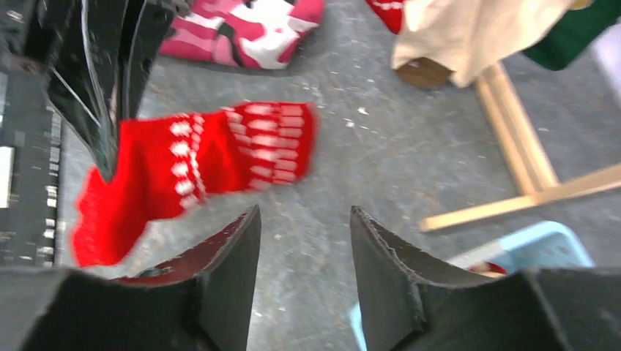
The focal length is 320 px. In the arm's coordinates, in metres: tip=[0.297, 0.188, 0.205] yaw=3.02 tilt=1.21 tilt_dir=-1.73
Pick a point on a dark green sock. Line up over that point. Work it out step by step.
Dark green sock: pixel (581, 25)
Spot straight below the gripper: (292, 251)
Gap right in the picture: about 0.259 m
Gap up in the picture: about 0.191 m
Picture right, in the arm's axes = (cos(yaw), sin(yaw)) = (cos(3.02), sin(3.02)) = (-0.993, 0.121)
Picture up, in the arm's axes = (-sin(yaw), cos(yaw)) = (-0.121, -0.993)
Move = gap right * picture right + gap up * picture up = 0.259 * (-0.993, 0.121) + 0.191 * (-0.121, -0.993) = (-0.280, -0.158) m
New position = tip + move = (0.297, 0.188) + (-0.280, -0.158) = (0.017, 0.030) m
Length of the move = sqrt((-0.280)^2 + (-0.158)^2) = 0.322 m
Already lined up (within 0.02 m)? 0.322 >= 0.02, so no
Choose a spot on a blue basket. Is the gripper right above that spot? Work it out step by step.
Blue basket: pixel (544, 245)
Spot straight below the gripper: (292, 251)
Gap right in the picture: about 0.235 m
Gap up in the picture: about -0.001 m
Picture right, in the arm's axes = (cos(yaw), sin(yaw)) = (cos(3.02), sin(3.02)) = (-0.993, 0.121)
Picture up, in the arm's axes = (-sin(yaw), cos(yaw)) = (-0.121, -0.993)
Move = gap right * picture right + gap up * picture up = 0.235 * (-0.993, 0.121) + (-0.001) * (-0.121, -0.993) = (-0.233, 0.029) m
New position = tip + move = (0.297, 0.188) + (-0.233, 0.029) = (0.064, 0.217) m
Length of the move = sqrt((-0.233)^2 + 0.029^2) = 0.235 m
Lined up (within 0.02 m)? 0.235 >= 0.02, so no
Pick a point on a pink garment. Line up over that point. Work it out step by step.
Pink garment: pixel (242, 33)
Spot straight below the gripper: (292, 251)
Gap right in the picture: about -0.063 m
Gap up in the picture: about 0.247 m
Picture right, in the arm's axes = (cos(yaw), sin(yaw)) = (cos(3.02), sin(3.02)) = (-0.993, 0.121)
Picture up, in the arm's axes = (-sin(yaw), cos(yaw)) = (-0.121, -0.993)
Move = gap right * picture right + gap up * picture up = -0.063 * (-0.993, 0.121) + 0.247 * (-0.121, -0.993) = (0.033, -0.253) m
New position = tip + move = (0.297, 0.188) + (0.033, -0.253) = (0.330, -0.065) m
Length of the move = sqrt(0.033^2 + (-0.253)^2) = 0.255 m
Already lined up (within 0.02 m)? 0.255 >= 0.02, so no
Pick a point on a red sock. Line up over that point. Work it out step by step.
Red sock: pixel (195, 156)
Spot straight below the gripper: (292, 251)
Gap right in the picture: about -0.075 m
Gap up in the picture: about 0.055 m
Picture right, in the arm's axes = (cos(yaw), sin(yaw)) = (cos(3.02), sin(3.02)) = (-0.993, 0.121)
Picture up, in the arm's axes = (-sin(yaw), cos(yaw)) = (-0.121, -0.993)
Move = gap right * picture right + gap up * picture up = -0.075 * (-0.993, 0.121) + 0.055 * (-0.121, -0.993) = (0.068, -0.064) m
New position = tip + move = (0.297, 0.188) + (0.068, -0.064) = (0.365, 0.124) m
Length of the move = sqrt(0.068^2 + (-0.064)^2) = 0.093 m
Already lined up (within 0.02 m)? 0.093 >= 0.02, so no
